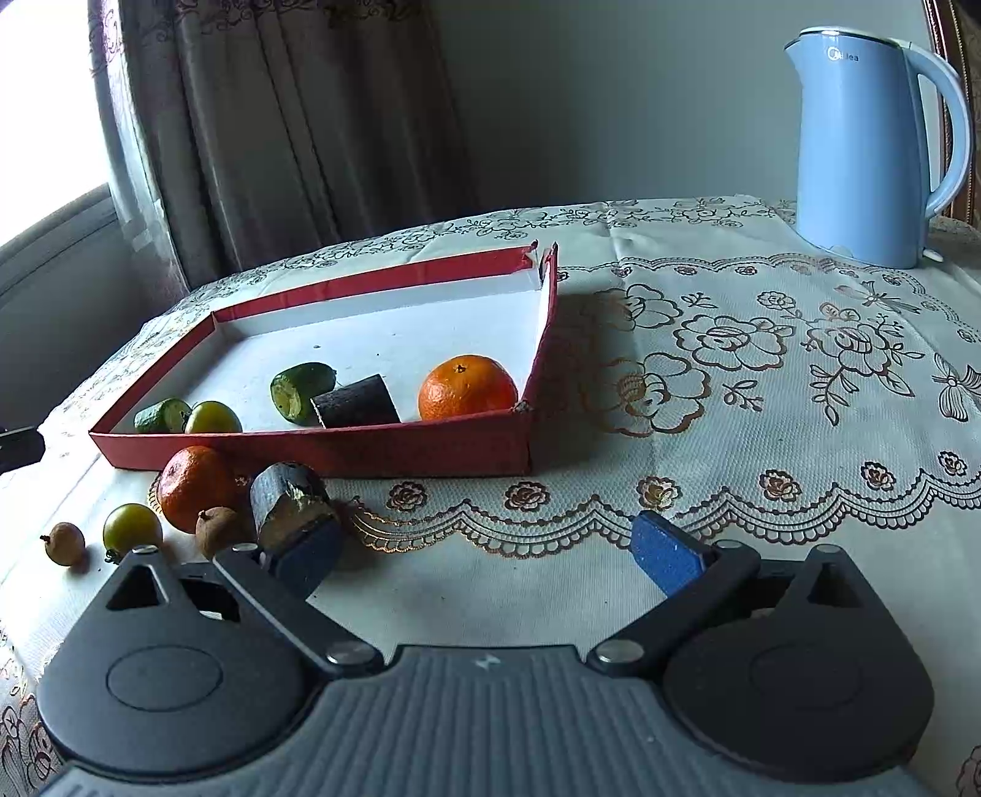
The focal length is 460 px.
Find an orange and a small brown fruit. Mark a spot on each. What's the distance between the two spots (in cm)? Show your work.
Orange: at (471, 383), depth ≈ 19.0 cm
Small brown fruit: at (222, 526), depth ≈ 16.7 cm
Offset across the image ≈ 12.1 cm
Depth offset = 19.0 − 16.7 = 2.3 cm
Total distance = √(offset across the image² + depth offset²) = √(12.1² + 2.3²) = 12.3 cm
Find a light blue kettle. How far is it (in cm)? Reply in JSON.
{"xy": [846, 170], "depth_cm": 27.6}
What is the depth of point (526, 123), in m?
1.018
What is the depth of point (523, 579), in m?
0.150
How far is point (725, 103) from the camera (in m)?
0.709
